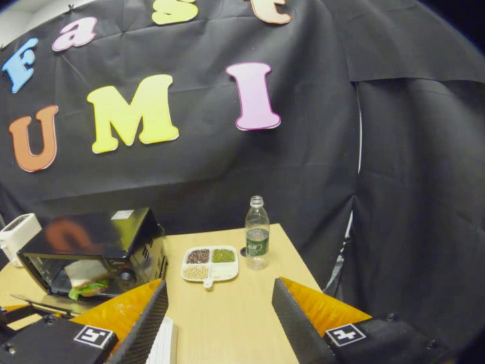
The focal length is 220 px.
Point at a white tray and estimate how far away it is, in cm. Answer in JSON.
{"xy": [222, 270], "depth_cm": 54.7}
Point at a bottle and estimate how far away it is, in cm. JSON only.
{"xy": [258, 217], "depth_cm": 48.8}
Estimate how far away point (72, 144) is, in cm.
69.9
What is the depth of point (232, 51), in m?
0.62
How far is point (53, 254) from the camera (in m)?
0.36
